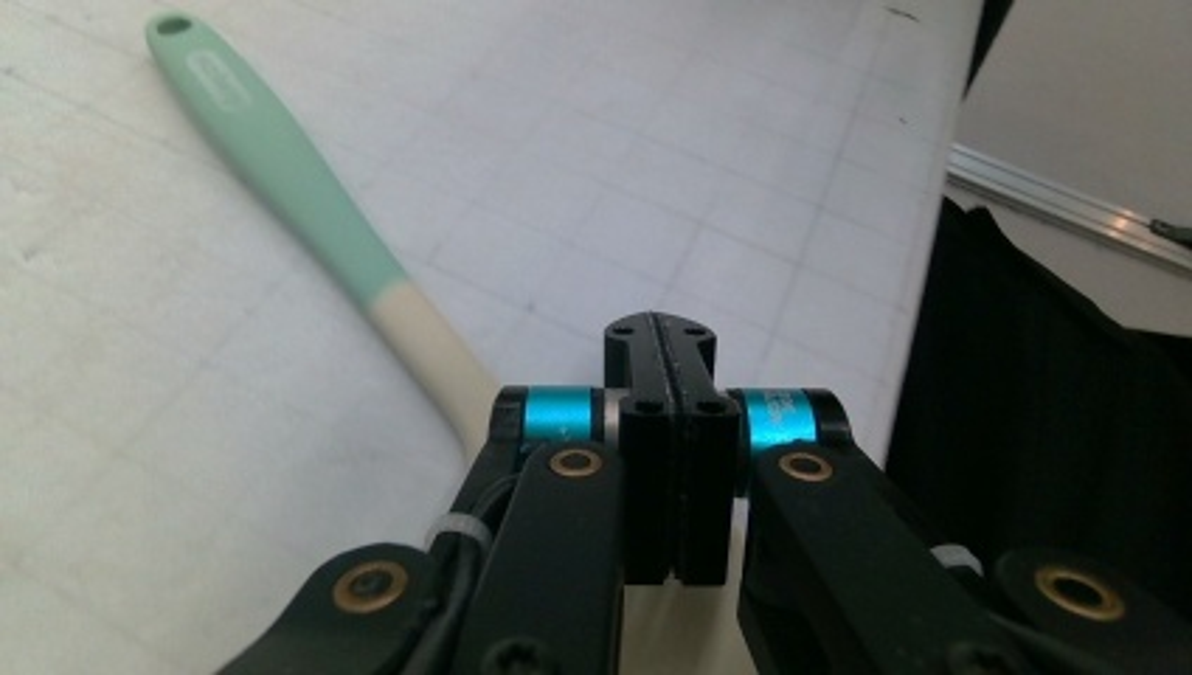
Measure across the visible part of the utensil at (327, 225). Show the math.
Physical size ≈ 1.4 cm
Endpoints: (305, 244), (355, 203)
Size in pixels = √((355 - 305)² + (244 - 203)²) = 65 px
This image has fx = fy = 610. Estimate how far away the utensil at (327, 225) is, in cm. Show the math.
Distance from the camera = focal length × physical size / size in pixels = 610 × 1.4 / 65 = 13.1 cm
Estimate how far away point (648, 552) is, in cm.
7.8
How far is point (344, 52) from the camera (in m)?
0.16
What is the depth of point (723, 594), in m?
0.09
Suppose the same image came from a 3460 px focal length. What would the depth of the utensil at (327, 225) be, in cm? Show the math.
Distance from the camera = focal length × physical size / size in pixels = 3460 × 1.4 / 65 = 74.5 cm
